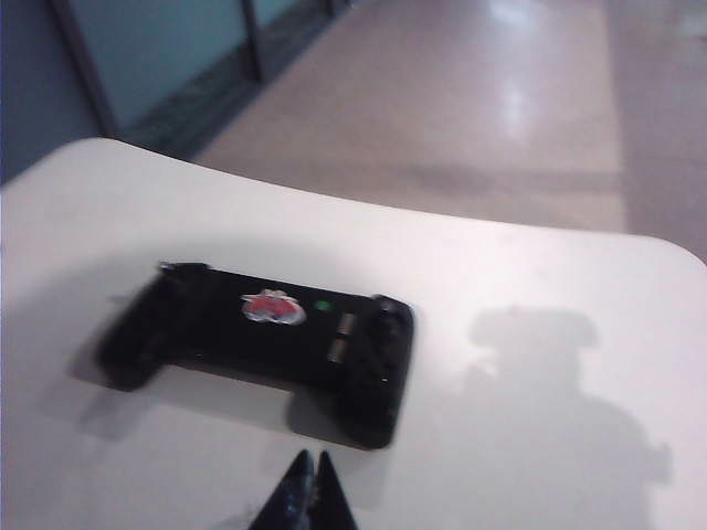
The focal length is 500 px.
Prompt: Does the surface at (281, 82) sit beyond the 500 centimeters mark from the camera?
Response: no

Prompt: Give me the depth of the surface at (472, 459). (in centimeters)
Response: ~32.8 centimeters

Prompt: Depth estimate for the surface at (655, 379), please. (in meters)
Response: ~0.368 meters

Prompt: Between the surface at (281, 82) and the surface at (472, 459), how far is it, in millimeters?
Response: ~2602 millimeters

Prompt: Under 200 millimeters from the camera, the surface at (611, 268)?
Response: no

